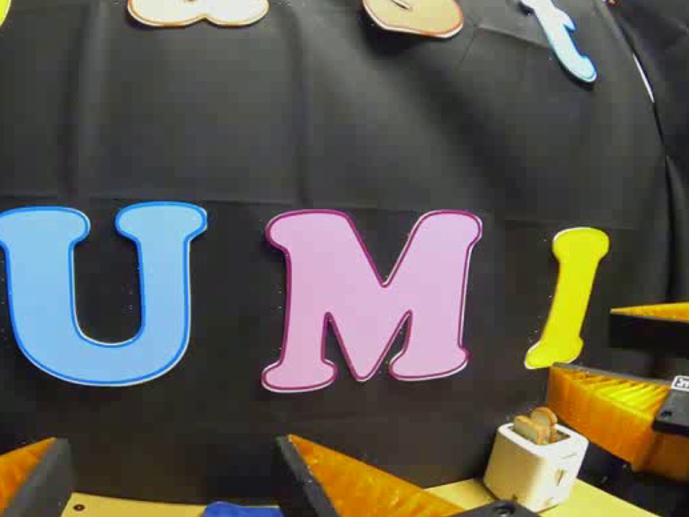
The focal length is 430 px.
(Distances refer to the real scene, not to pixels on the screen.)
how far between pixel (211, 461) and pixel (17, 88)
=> 803 mm
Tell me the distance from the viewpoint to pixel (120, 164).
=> 528 mm
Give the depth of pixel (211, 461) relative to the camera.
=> 631 mm
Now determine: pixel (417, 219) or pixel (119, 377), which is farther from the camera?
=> pixel (417, 219)
